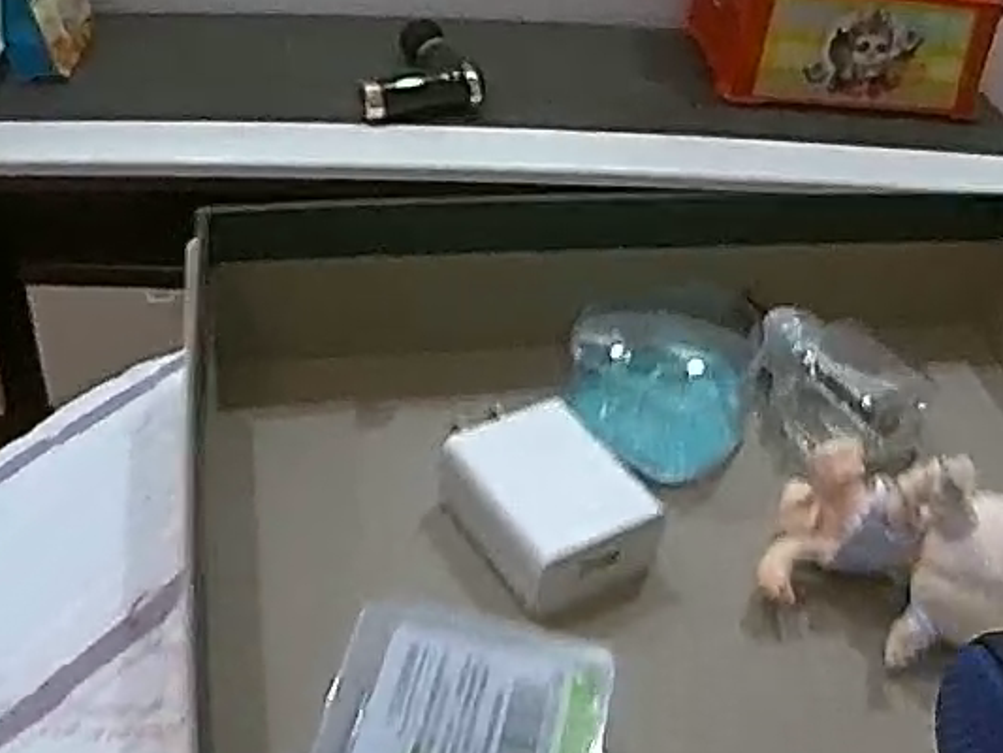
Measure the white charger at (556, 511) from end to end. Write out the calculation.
Real span ≈ 5.6 cm
Opposite edges: (486, 422), (618, 589)
Span in the image = √((618 − 486)² + (589 − 422)²) = 213 px
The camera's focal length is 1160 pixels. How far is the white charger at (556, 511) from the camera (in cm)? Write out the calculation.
Distance from the camera = focal length × real span / span in the image = 1160 × 5.6 / 213 = 30.5 cm
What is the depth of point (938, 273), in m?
0.383
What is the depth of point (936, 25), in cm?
119.8
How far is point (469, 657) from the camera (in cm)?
23.7
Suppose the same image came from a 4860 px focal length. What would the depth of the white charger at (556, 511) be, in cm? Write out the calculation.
Distance from the camera = focal length × real span / span in the image = 4860 × 5.6 / 213 = 127.8 cm
